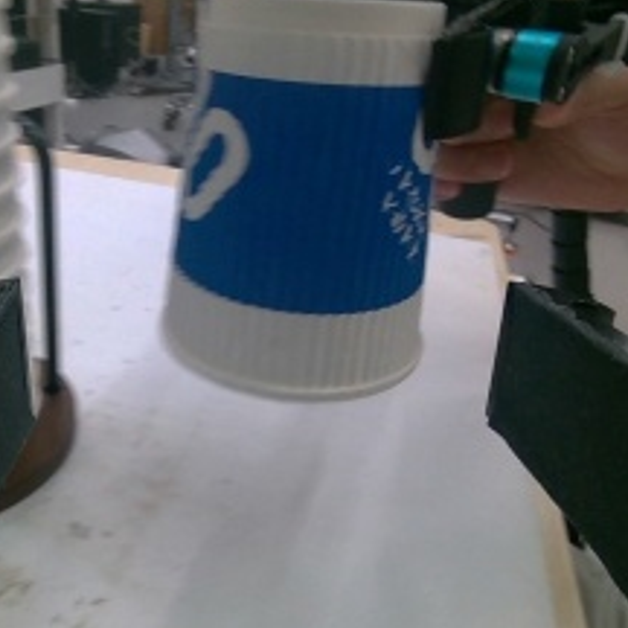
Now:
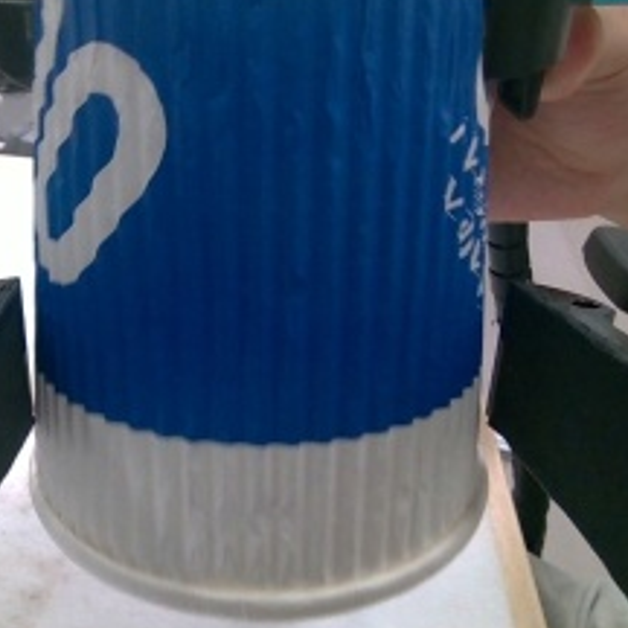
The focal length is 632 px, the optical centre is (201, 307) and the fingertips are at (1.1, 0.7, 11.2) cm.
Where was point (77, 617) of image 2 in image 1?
[180, 524]
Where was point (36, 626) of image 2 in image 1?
[149, 526]
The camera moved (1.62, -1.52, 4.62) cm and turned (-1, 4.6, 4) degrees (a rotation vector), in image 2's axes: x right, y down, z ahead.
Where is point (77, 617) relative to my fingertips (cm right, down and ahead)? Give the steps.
Same point in image 1: (180, 524)
Lens distortion: small
Without the rotation = (180, 524) rotated by (1, -4.6, -4) degrees = (144, 515)
Shift in y = 515 - 617 = -102 px
Pixels from centre = 515 - 307 = 208 px
Depth = (focal length * move down - pixels from centre * move ahead) / shift = (632 * (-1.52) - 208 * 4.62) / (-102) = (-960.64 - 960.96) / (-102) = -1921.6 / (-102) = 18.8 cm
Right of the camera = (x - centre x) * depth / focal length = (77 - 201) * 18.8 / 632 = -3.7 cm
Down from the camera = (y - centre y) * depth / focal length = (617 - 307) * 18.8 / 632 = 9.2 cm
From the fingertips = (right, down, depth) - fingertips = (-3.7, 9.2, 18.8) - (1.1, 0.7, 11.2) = (-4.8, 8.5, 7.6) cm
Between the fingers? no
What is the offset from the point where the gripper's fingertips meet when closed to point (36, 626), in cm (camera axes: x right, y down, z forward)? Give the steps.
Same point in image 1: (149, 526)
Lens distortion: small
Without the rotation = (149, 526) rotated by (1, -4.6, -4) degrees = (113, 520)
Shift in y = 520 - 626 = -106 px
Pixels from centre = 520 - 307 = 213 px
Depth = (focal length * move down - pixels from centre * move ahead) / shift = (632 * (-1.52) - 213 * 4.62) / (-106) = (-960.64 - 984.06) / (-106) = -1944.7 / (-106) = 18.3 cm
Right of the camera = (x - centre x) * depth / focal length = (36 - 201) * 18.3 / 632 = -4.8 cm
Down from the camera = (y - centre y) * depth / focal length = (626 - 307) * 18.3 / 632 = 9.2 cm
From the fingertips = (right, down, depth) - fingertips = (-4.8, 9.2, 18.3) - (1.1, 0.7, 11.2) = (-5.9, 8.5, 7.1) cm
Between the fingers? no
